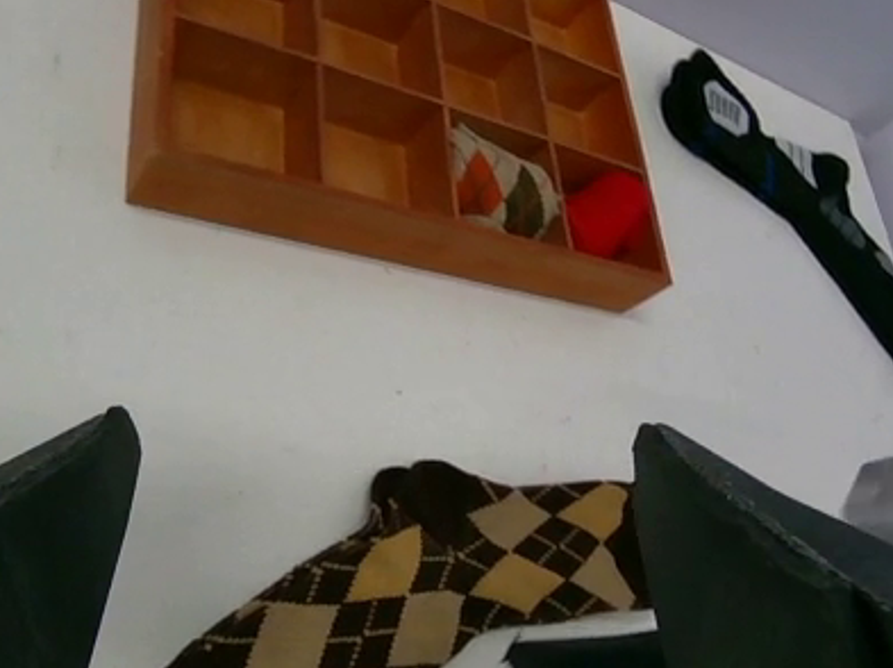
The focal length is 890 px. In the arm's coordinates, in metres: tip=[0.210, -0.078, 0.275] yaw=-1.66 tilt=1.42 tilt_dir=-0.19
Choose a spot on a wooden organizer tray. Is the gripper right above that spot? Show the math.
Wooden organizer tray: pixel (312, 42)
Going straight down, the gripper lands at: (31, 654)
Offset right in the image: about 0.072 m
Offset up in the image: about 0.338 m
Image right, in the arm's axes = (cos(yaw), sin(yaw)) = (cos(-1.66), sin(-1.66)) = (-0.089, -0.996)
Image up, in the arm's axes = (-sin(yaw), cos(yaw)) = (0.996, -0.089)
Move = offset right * image right + offset up * image up = 0.072 * (-0.089, -0.996) + 0.338 * (0.996, -0.089) = (0.330, -0.102) m
New position = tip + move = (0.210, -0.078) + (0.330, -0.102) = (0.540, -0.180) m
Length of the move = sqrt(0.330^2 + (-0.102)^2) = 0.345 m
Lined up (within 0.02 m)? 0.345 >= 0.02, so no
